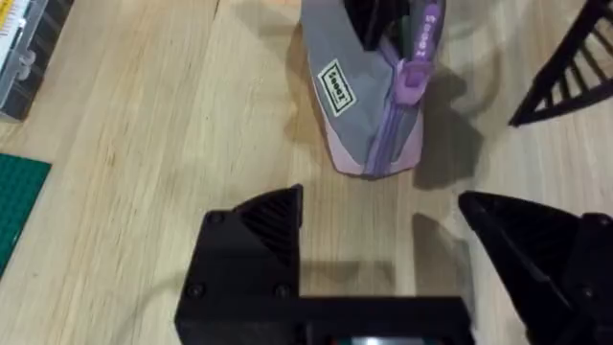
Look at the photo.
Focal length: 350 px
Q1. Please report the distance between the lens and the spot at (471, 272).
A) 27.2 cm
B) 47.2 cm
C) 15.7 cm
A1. A

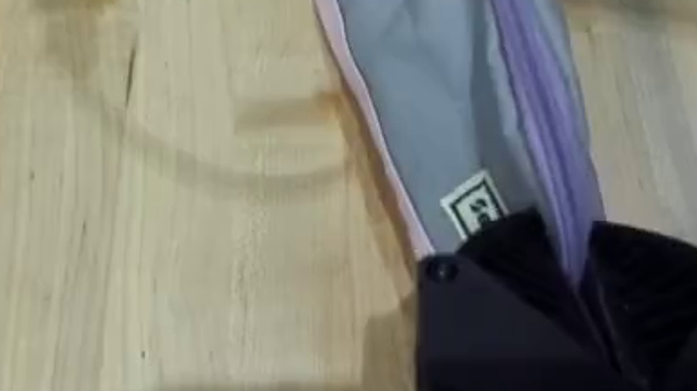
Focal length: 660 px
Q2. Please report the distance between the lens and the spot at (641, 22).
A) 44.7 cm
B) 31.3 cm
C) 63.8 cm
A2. B

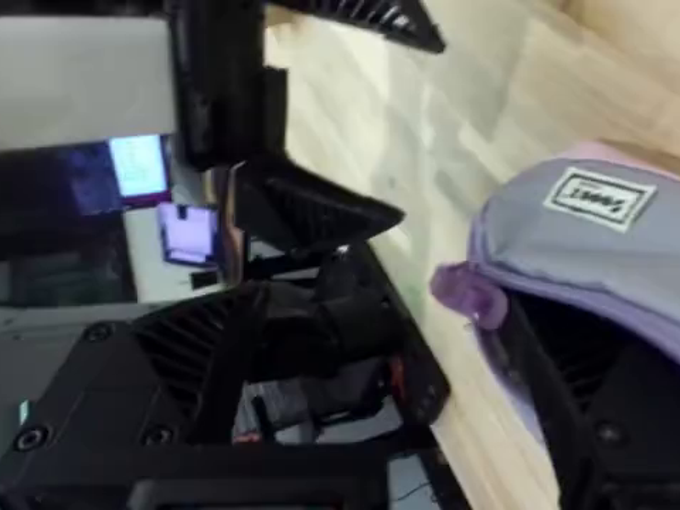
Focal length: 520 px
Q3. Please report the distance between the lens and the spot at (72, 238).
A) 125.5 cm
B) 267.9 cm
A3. B

